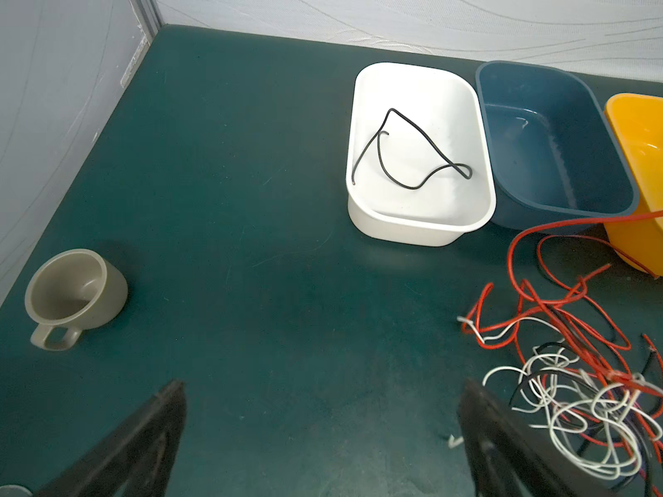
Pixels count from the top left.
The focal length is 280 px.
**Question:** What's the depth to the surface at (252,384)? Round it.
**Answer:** The depth is 27 centimeters.

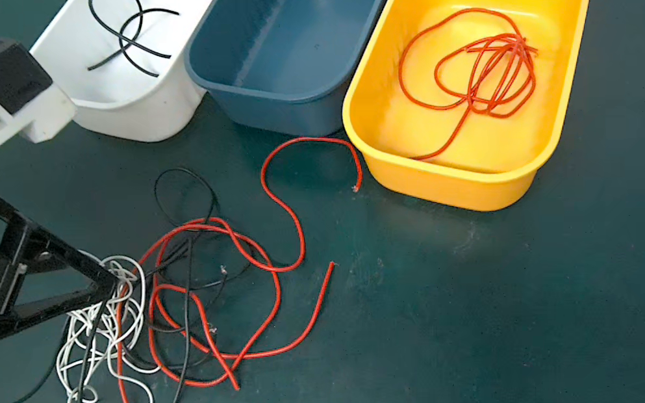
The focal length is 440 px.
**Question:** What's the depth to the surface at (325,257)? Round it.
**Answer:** The depth is 36 centimeters.

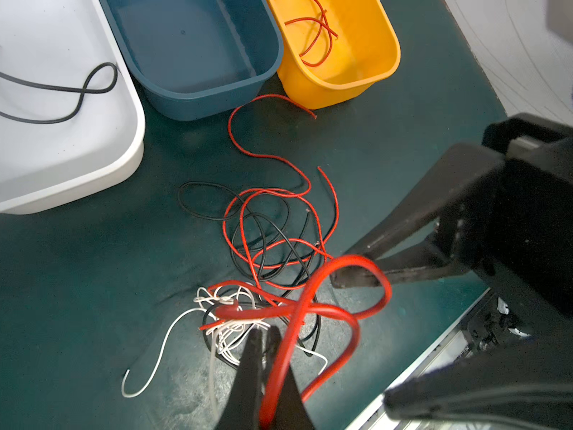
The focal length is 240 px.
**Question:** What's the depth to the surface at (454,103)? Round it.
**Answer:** The depth is 46 centimeters.

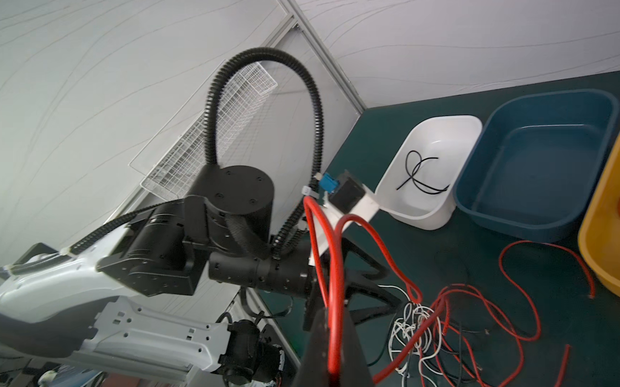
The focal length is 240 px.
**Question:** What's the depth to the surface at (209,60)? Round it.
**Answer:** The depth is 68 centimeters.

